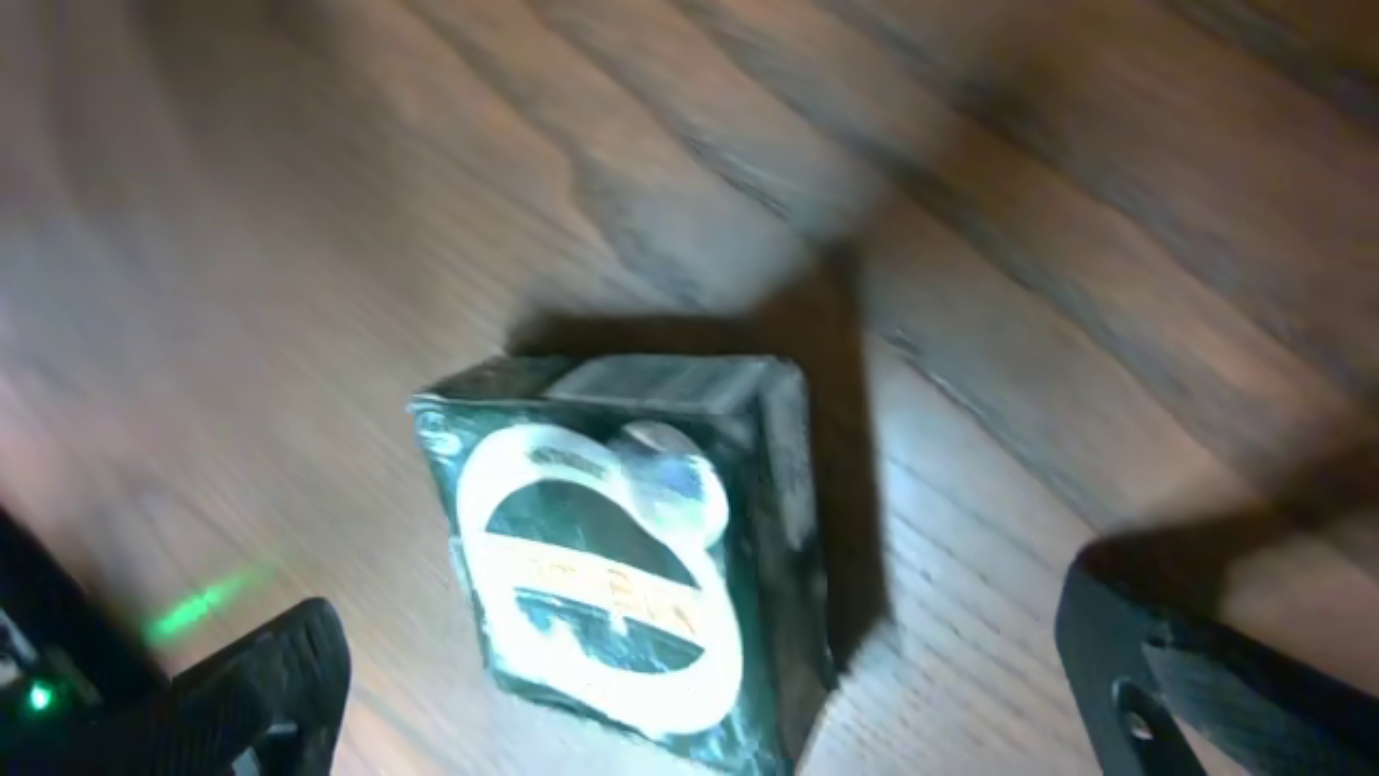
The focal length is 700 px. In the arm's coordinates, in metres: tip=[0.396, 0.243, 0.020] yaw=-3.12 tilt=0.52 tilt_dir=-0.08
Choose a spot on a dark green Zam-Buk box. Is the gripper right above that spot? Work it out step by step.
Dark green Zam-Buk box: pixel (619, 462)
Where the gripper would land: (694, 626)
Offset right in the picture ~ -0.012 m
Offset up in the picture ~ 0.023 m
Picture right, in the arm's axes = (cos(yaw), sin(yaw)) = (cos(-3.12), sin(-3.12)) = (-1.000, -0.022)
Picture up, in the arm's axes = (-sin(yaw), cos(yaw)) = (0.022, -1.000)
Move = offset right * picture right + offset up * picture up = -0.012 * (-1.000, -0.022) + 0.023 * (0.022, -1.000) = (0.013, -0.023) m
Goal = tip + move = (0.396, 0.243) + (0.013, -0.023) = (0.409, 0.220) m
Length of the move = sqrt(0.013**2 + (-0.023)**2) = 0.026 m
Lined up (within 0.02 m)? 0.026 >= 0.02, so no
